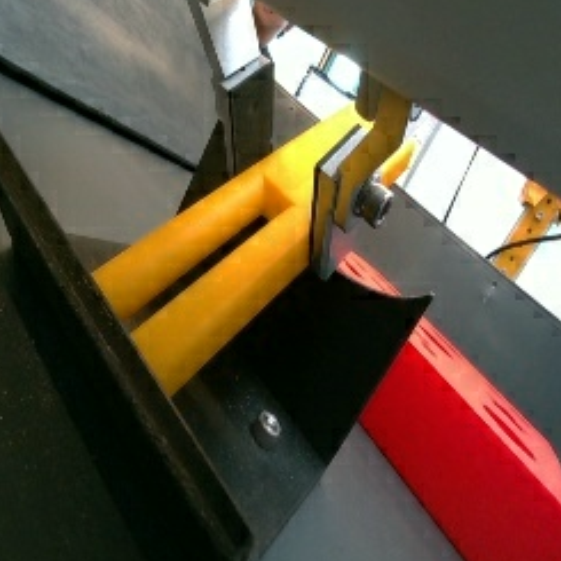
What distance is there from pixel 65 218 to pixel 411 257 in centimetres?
48.8

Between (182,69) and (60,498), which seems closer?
(60,498)

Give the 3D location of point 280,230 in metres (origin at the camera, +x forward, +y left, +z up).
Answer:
(0.123, 0.000, 0.013)

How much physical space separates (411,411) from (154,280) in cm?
16.1

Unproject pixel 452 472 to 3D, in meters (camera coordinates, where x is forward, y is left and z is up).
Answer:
(0.196, -0.094, -0.079)

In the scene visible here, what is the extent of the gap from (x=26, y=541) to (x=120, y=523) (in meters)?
0.019

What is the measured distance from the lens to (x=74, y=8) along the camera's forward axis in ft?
0.973

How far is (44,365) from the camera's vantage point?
3.93 inches

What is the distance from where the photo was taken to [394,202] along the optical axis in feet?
1.877

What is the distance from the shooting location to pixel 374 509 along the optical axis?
0.167m

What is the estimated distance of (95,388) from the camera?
0.316 feet

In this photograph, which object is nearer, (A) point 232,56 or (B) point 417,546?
(A) point 232,56

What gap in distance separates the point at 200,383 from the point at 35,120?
0.192 meters

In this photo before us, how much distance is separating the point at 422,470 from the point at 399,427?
0.021 m

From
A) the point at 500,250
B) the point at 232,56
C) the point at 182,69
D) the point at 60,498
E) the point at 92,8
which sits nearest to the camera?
the point at 60,498

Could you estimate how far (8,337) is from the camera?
0.098 meters

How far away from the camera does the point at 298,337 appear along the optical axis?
6.18 inches

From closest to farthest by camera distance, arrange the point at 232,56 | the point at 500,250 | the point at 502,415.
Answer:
the point at 232,56
the point at 502,415
the point at 500,250

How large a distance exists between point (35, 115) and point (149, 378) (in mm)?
225

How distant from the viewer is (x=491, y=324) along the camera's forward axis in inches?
19.90

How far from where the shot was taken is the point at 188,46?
442 millimetres

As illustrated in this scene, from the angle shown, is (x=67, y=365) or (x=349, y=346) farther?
(x=349, y=346)

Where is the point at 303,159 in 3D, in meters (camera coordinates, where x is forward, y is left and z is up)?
(0.146, -0.009, 0.037)
